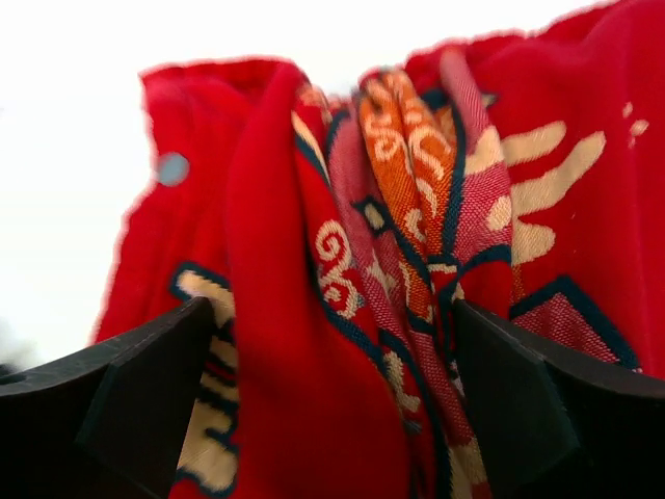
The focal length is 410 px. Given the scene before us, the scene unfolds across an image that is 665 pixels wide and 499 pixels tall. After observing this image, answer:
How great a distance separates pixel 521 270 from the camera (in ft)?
0.448

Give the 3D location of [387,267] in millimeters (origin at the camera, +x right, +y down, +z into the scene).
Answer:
(19, 7, 140)

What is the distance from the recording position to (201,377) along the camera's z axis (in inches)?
5.35

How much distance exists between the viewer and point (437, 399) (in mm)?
128

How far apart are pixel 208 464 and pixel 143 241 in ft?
0.277

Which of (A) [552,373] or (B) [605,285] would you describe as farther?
(B) [605,285]

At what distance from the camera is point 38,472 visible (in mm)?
64

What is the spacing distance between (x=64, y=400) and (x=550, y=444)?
8.6 cm

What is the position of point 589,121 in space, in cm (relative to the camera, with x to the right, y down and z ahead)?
(8.8, -4.3, 13.7)

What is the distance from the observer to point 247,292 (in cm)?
13.0

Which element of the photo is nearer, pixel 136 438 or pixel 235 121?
pixel 136 438

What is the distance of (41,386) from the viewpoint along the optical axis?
2.66 inches

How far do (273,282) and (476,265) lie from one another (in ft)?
0.211

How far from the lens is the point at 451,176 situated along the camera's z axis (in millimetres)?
130

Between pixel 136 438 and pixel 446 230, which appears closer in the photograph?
pixel 136 438

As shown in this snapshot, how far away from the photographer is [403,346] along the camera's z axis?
0.129 metres

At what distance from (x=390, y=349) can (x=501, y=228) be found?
0.051 m
